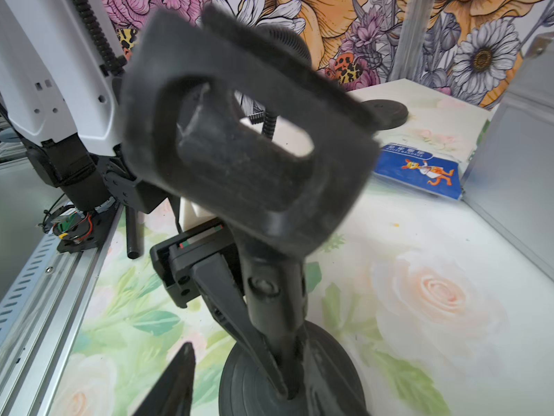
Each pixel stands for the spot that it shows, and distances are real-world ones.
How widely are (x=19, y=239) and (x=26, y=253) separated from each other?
5.1 cm

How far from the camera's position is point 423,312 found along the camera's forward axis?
23.2 cm

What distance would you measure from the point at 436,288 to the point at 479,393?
0.082 meters

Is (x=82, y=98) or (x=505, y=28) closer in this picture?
(x=82, y=98)

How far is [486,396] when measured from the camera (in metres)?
0.187

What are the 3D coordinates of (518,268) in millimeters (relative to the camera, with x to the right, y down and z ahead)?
(237, 57, 261)

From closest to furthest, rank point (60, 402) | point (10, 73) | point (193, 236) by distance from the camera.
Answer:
point (193, 236) → point (60, 402) → point (10, 73)

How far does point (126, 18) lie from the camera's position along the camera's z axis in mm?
473

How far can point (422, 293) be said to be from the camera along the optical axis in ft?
0.809

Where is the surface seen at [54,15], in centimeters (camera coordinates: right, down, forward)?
(-16.3, -13.1, 15.6)

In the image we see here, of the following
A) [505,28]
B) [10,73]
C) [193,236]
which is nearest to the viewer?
[193,236]

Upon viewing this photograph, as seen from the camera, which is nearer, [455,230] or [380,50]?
[455,230]

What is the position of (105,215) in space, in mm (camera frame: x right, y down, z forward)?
(-288, 11, 355)

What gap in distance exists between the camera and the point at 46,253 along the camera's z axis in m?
0.310

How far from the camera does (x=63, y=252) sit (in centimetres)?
30.7

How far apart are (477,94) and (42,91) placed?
2.499 feet

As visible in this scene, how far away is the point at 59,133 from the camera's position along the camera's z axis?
0.268 m

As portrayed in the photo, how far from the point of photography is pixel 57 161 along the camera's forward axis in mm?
282

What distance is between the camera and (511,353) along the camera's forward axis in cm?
20.7

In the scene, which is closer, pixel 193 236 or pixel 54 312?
pixel 193 236

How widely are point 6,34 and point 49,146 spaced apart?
11.0cm

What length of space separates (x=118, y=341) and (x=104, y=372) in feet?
0.087

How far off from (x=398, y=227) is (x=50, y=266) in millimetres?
476
